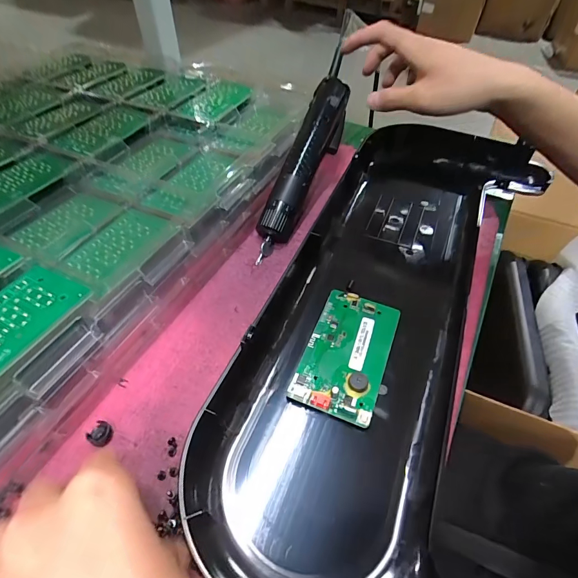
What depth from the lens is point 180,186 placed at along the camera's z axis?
0.364 m

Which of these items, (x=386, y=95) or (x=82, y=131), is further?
(x=82, y=131)

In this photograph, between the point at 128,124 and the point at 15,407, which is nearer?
the point at 15,407

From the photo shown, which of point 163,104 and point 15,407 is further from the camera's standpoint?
point 163,104

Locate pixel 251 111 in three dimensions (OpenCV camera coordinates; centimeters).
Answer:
(-4.7, -22.2, 46.7)

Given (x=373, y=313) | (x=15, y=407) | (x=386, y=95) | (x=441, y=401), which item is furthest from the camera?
(x=386, y=95)

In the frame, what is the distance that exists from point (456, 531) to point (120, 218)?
0.452 metres

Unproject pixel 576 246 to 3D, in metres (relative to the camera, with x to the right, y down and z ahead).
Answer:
(0.547, -0.082, 0.709)

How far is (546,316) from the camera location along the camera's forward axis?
2.309 ft

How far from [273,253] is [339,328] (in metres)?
0.110

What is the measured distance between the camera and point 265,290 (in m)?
0.333

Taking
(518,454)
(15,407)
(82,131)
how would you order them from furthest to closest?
(518,454) → (82,131) → (15,407)

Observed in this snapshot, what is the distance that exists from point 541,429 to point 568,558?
190 mm

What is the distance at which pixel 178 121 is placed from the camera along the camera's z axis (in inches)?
17.36

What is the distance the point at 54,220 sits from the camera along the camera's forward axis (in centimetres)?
33.6

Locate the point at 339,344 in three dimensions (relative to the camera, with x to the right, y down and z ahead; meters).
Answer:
(0.040, 0.043, 0.291)

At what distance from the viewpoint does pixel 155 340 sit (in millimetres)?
299

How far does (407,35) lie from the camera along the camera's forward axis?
1.225 ft

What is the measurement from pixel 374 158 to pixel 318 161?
80 millimetres

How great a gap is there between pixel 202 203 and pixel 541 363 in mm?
621

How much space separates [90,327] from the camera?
246 mm

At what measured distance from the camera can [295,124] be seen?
41.0 centimetres
